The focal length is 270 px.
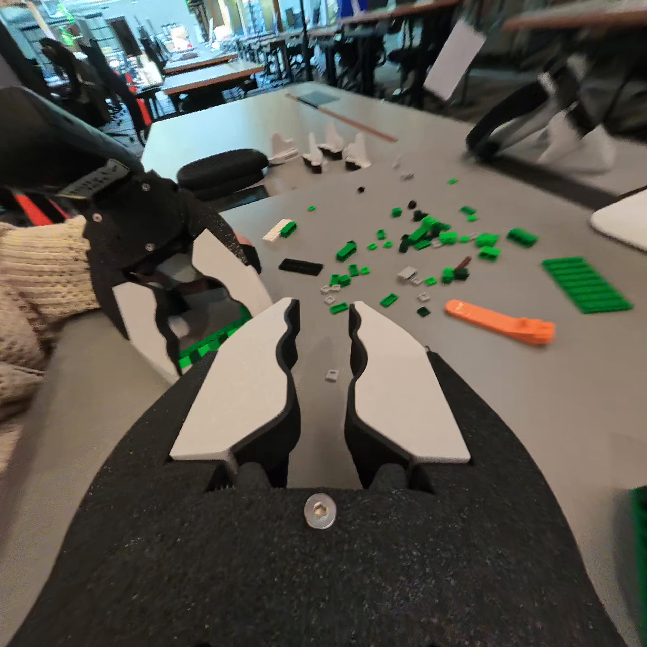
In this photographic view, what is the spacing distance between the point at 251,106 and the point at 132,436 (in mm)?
1384

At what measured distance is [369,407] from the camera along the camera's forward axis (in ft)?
0.242

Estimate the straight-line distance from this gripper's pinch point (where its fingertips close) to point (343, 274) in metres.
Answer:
0.145

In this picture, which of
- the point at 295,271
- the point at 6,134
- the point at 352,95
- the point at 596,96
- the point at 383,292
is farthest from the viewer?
the point at 596,96

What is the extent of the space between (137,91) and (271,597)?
338.4 cm

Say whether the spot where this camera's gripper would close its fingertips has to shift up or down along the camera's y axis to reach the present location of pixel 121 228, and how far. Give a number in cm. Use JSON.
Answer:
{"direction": "up", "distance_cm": 5.7}

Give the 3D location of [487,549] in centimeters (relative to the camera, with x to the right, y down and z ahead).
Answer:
(2.7, 3.7, 4.5)

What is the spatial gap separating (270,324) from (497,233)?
291 millimetres

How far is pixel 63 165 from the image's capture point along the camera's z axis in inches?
5.26

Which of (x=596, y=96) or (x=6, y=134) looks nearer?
(x=6, y=134)

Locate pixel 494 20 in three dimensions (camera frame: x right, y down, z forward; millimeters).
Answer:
(2285, -4037, 3620)

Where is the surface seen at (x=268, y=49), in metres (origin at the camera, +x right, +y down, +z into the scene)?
(-0.940, -4.673, 4.633)

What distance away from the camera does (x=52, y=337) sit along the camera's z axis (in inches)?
12.09

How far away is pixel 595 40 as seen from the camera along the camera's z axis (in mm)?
1211

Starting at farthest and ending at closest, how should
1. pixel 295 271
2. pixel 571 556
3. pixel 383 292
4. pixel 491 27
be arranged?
pixel 491 27, pixel 295 271, pixel 383 292, pixel 571 556

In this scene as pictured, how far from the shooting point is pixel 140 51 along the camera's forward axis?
3.039 metres

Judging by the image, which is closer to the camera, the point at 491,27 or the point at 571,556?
the point at 571,556

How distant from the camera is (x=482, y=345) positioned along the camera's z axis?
0.204m

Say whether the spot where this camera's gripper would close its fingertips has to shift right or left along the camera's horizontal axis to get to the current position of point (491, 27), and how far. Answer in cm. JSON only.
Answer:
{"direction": "right", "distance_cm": 228.4}

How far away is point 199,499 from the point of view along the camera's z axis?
0.167 feet

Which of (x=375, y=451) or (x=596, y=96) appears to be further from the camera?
(x=596, y=96)

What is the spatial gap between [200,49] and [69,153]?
217.78 inches

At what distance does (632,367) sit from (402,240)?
20.9 cm

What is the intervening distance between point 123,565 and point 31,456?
24.3 cm

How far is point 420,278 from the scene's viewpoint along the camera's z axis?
0.259 metres

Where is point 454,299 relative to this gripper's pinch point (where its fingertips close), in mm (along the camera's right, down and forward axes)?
(110, -11, 85)

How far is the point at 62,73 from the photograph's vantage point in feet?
10.813
